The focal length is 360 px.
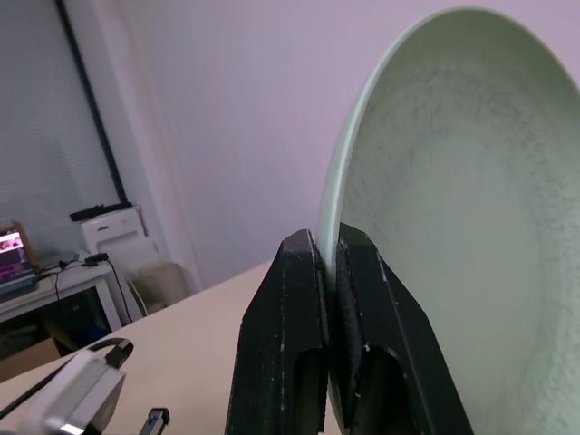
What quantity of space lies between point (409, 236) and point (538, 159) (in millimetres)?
94

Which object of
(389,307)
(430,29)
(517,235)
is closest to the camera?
(389,307)

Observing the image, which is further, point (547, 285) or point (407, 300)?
point (547, 285)

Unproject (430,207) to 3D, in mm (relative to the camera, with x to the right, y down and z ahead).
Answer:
(54, -4, 133)

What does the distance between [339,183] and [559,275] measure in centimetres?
15.0

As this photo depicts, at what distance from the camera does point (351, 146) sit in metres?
0.084

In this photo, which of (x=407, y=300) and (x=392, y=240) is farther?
(x=392, y=240)

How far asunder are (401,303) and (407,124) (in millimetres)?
79

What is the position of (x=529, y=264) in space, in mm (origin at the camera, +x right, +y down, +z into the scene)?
(113, 22, 164)

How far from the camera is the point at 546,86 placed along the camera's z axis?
157 mm

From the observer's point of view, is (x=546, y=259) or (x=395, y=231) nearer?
(x=395, y=231)

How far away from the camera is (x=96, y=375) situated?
204 millimetres

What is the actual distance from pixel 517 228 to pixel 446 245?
0.173 feet

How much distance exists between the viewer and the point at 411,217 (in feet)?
0.418

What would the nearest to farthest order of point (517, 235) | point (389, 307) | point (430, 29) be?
point (389, 307), point (430, 29), point (517, 235)

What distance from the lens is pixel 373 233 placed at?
116 mm

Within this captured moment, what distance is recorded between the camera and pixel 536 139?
0.544 ft

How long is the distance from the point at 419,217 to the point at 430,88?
47mm

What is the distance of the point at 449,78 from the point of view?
0.439 feet

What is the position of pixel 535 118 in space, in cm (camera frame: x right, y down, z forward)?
(11.5, -4.6, 16.3)

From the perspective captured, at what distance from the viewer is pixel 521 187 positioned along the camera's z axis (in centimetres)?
16.7

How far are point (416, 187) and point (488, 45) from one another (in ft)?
0.208

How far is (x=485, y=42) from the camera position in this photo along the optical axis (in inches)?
5.27
